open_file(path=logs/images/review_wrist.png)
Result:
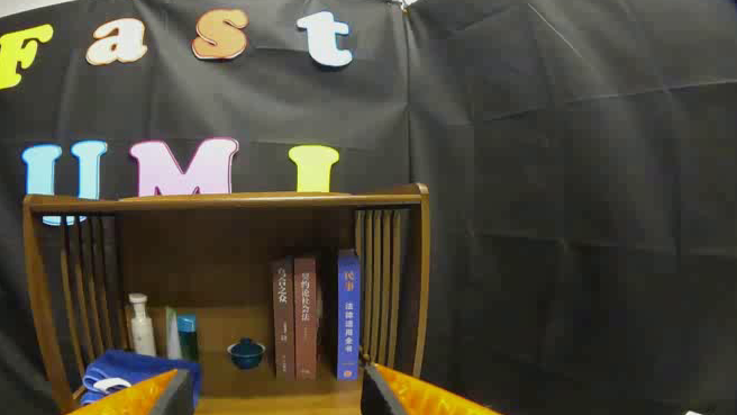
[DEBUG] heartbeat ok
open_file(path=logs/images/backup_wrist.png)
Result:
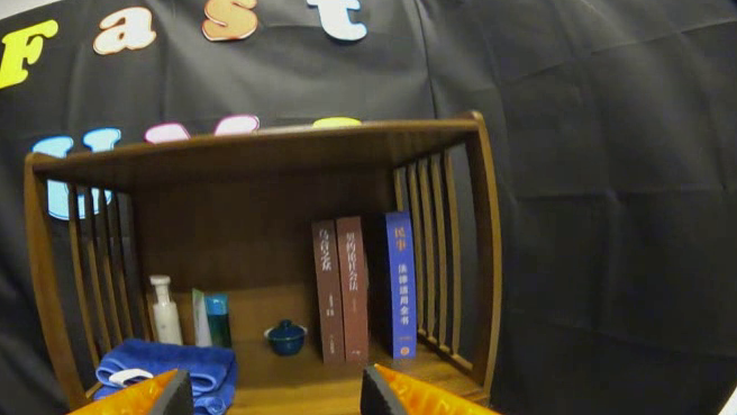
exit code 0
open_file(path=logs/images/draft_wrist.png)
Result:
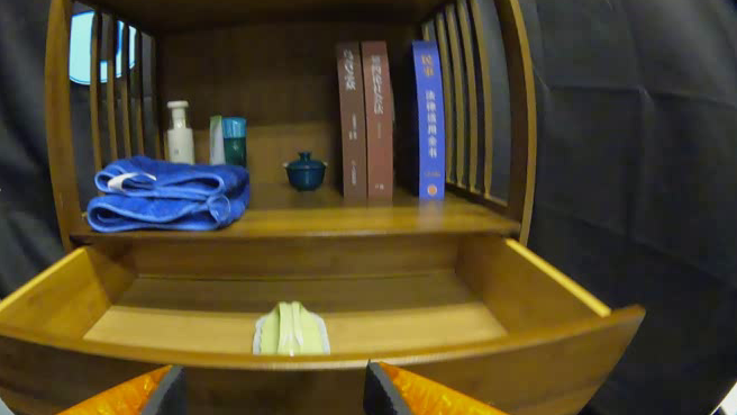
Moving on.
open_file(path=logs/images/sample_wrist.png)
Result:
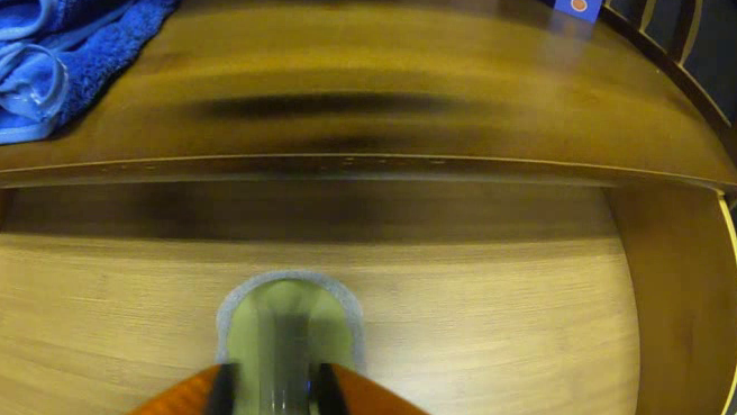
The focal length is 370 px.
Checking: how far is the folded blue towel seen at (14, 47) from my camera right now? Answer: 2.8 inches.
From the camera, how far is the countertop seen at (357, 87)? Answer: 4.8 inches.
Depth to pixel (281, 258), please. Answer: 8.1 inches.
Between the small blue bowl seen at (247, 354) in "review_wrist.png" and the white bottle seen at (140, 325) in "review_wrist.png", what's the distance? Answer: 8.8 inches.
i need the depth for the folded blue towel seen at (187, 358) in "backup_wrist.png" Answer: 16.9 inches.
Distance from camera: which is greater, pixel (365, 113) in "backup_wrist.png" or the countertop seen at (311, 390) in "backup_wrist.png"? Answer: Pixel (365, 113) in "backup_wrist.png".
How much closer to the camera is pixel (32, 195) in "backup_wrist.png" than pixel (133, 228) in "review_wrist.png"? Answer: 15.5 inches.
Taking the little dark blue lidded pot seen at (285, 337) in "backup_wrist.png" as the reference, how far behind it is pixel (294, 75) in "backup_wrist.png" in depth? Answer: 21.7 inches.
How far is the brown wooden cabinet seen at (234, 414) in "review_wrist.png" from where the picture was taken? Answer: 18.4 inches.
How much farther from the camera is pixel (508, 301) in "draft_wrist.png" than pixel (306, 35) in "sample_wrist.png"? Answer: 9.6 inches.
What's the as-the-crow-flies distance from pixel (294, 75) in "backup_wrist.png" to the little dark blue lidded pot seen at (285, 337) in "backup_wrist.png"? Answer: 37.2 inches.
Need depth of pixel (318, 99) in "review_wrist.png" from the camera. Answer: 49.5 inches.
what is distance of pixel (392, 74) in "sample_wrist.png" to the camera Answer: 5.0 inches.
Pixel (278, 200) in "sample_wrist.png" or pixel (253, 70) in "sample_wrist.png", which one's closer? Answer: Pixel (253, 70) in "sample_wrist.png".
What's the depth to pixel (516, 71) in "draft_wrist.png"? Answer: 14.9 inches.
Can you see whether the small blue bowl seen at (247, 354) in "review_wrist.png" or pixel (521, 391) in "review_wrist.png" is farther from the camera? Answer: Pixel (521, 391) in "review_wrist.png".
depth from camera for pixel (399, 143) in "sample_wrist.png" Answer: 4.2 inches.
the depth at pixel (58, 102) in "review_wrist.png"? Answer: 34.0 inches.
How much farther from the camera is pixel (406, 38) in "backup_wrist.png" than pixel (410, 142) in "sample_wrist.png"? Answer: 47.7 inches.
